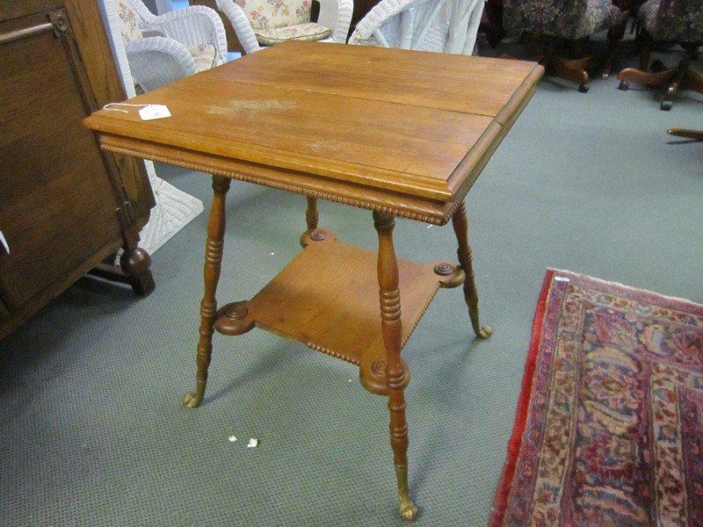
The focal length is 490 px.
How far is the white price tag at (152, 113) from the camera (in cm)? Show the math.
Edge pixels: (138, 114), (169, 110)
Real size ≈ 5.2 cm
Size in pixels = sqrt((169 - 138)^2 + (114 - 110)^2) = 31 px
Distance from the camera = focal length * real size / size in pixels = 490 * 5.2 / 31 = 82.2 cm
